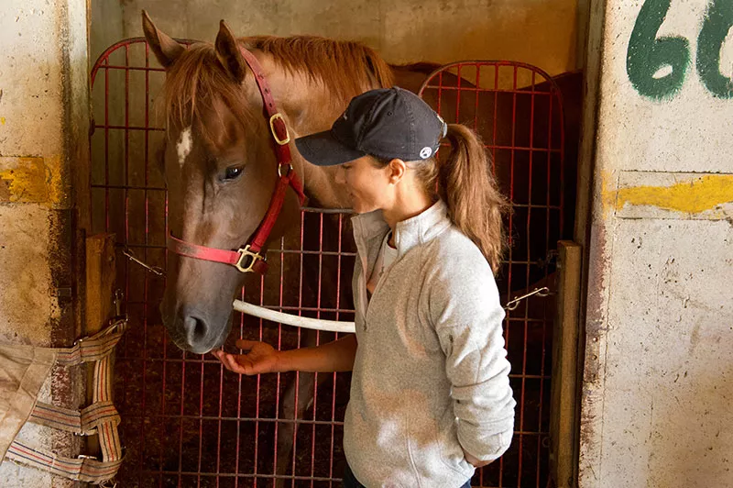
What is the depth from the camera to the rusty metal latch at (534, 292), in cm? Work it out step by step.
Edges: (503, 308), (549, 289)
True size parallel to the image plane: about 19.3 cm
Size in pixels = sqrt((549 - 503)^2 + (308 - 289)^2) = 50 px
Focal length: about 630 px
Distance from the camera = focal length * true size / size in pixels = 630 * 19.3 / 50 = 243.2 cm
